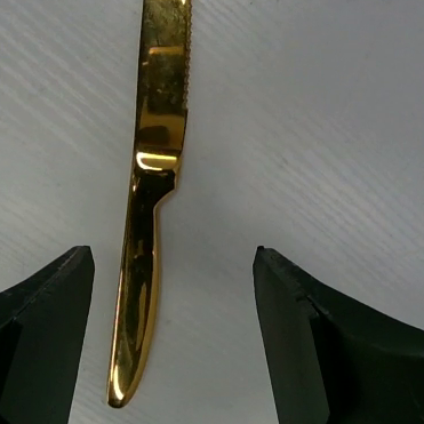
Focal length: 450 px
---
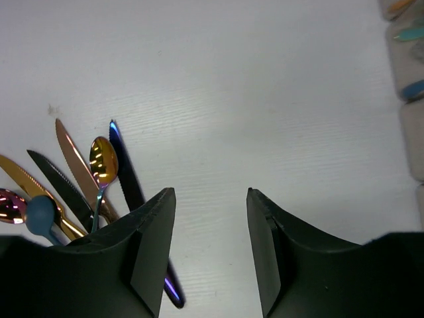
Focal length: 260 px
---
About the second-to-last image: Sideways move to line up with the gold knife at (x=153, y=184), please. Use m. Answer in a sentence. Compared with the fingertips, the gold knife at (x=153, y=184) sits off to the side by 0.007 meters left.
